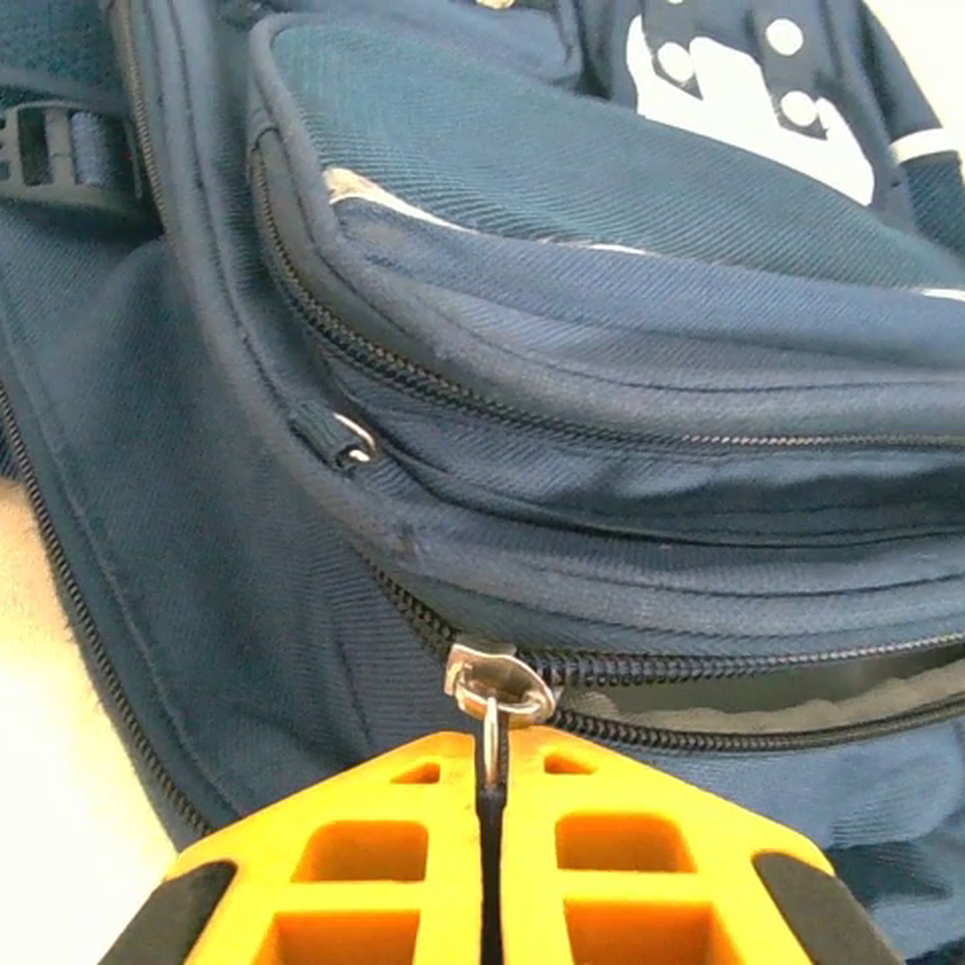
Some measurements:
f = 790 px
Prompt: Horizontal alignment with the bag seen at x=650, y=342 requires moving which way, left or right?
Response: Right, no doubt.

Prompt: how far do I still have to push forward to be even with the bag seen at x=650, y=342
(Unit: centimeters)
Response: Close to 3.8 centimeters.

Prompt: camera image wise should i go up or down to be aiming at the bag seen at x=650, y=342
Response: It has to go up to point at the bag seen at x=650, y=342.

